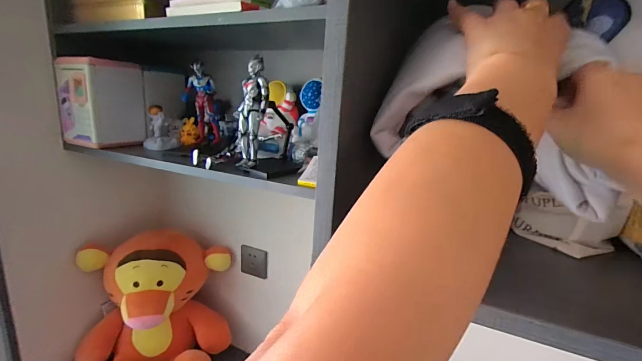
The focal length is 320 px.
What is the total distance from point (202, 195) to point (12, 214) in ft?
1.891

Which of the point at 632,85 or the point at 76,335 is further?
the point at 76,335

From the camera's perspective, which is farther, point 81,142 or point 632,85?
point 81,142

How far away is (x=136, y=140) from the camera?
711 mm

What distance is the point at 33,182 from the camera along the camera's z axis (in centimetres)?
67.2

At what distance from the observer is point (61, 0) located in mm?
640

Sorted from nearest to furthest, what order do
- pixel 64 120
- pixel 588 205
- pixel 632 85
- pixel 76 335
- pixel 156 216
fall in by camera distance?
pixel 632 85 < pixel 588 205 < pixel 64 120 < pixel 76 335 < pixel 156 216

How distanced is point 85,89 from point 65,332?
2.111 ft

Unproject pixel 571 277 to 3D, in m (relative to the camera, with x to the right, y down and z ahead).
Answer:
(0.270, 0.104, 0.342)

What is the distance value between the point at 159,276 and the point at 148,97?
16.29 inches

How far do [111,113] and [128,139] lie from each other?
0.063m

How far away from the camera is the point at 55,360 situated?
2.663ft

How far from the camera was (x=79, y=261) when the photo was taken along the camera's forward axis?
0.746 meters

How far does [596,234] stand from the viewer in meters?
0.311

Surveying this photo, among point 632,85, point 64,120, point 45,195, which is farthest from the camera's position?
point 45,195

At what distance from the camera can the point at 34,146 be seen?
688 millimetres

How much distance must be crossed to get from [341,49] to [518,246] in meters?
0.305

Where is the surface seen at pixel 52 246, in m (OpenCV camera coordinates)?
(-0.631, 0.156, 0.747)

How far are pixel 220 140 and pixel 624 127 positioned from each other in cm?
70.9

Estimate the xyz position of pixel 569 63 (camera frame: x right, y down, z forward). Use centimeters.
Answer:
(19.9, -9.3, 25.5)

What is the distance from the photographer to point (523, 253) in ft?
1.193

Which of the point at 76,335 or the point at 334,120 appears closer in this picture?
the point at 334,120

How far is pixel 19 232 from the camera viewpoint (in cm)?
64.1
